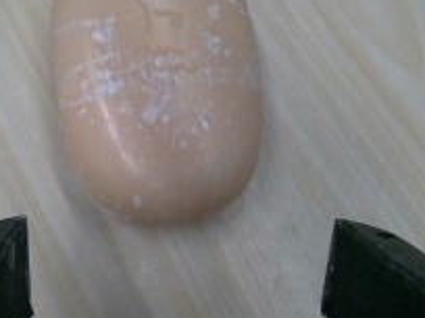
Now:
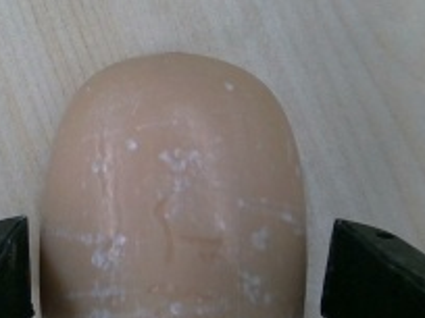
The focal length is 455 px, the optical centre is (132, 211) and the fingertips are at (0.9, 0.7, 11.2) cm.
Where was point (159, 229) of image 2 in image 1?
[138, 8]
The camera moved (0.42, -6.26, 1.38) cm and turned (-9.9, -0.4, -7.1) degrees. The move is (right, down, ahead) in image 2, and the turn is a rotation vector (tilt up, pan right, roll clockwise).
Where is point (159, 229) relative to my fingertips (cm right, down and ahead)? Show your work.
In image 1: (138, 8)
Lens distortion: small
With the camera's turn undone = (138, 8) rotated by (9.9, 0.4, 7.1) degrees = (175, -92)
Disparity in y = -92 - 229 = -321 px
Pixels from centre = -92 - 211 = -303 px
Depth = (focal length * move down - pixels from centre * move ahead) / disparity = (455 * (-6.26) - (-303) * 1.38) / (-321) = (-2848.3 - (-418.14)) / (-321) = -2430.16 / (-321) = 7.6 cm
Right of the camera = (x - centre x) * depth / focal length = (159 - 132) * 7.6 / 455 = 0.5 cm
Down from the camera = (y - centre y) * depth / focal length = (229 - 211) * 7.6 / 455 = 0.3 cm
Offset = (right, down, depth) - fingertips = (0.5, 0.3, 7.6) - (0.9, 0.7, 11.2) = (-0.4, -0.4, -3.6) cm
Would closing now pinch that exact spot? maybe
